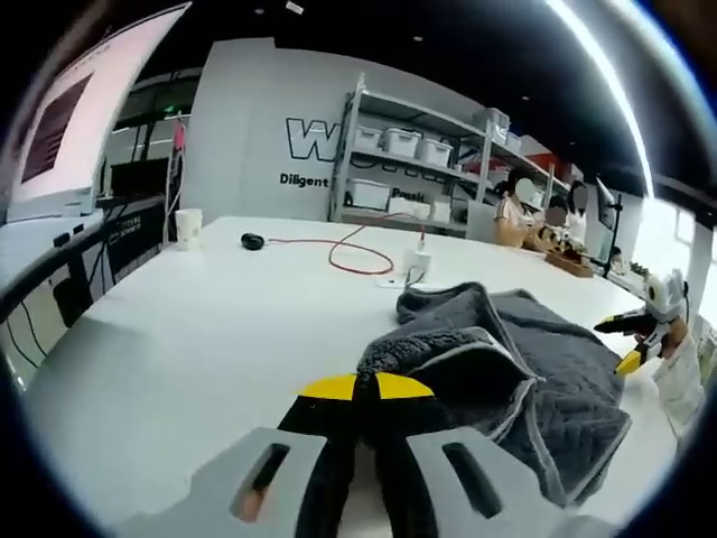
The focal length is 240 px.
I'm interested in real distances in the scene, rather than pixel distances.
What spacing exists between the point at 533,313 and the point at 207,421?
47.6cm

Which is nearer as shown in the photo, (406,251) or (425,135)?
(406,251)

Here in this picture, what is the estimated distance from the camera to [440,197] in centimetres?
276.7

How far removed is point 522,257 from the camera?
1011mm

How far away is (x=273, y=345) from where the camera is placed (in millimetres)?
212

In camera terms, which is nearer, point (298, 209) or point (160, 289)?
point (160, 289)

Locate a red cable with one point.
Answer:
(353, 248)

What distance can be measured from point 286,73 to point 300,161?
1085 millimetres

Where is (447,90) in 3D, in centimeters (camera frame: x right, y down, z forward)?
(109.9, -235.5, 232.7)

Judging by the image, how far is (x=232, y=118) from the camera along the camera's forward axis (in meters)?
1.765

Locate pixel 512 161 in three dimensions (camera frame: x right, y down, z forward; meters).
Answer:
(2.060, -1.488, 2.580)

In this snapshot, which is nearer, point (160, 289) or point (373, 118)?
point (160, 289)

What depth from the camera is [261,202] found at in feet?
7.366

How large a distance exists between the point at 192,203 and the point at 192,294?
2296mm

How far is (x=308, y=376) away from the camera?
184 millimetres

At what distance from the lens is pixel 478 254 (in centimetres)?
81.7

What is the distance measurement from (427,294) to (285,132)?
2474 millimetres

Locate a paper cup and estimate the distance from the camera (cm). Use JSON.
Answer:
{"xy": [188, 228], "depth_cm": 38.6}

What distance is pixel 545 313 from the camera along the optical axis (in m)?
0.348
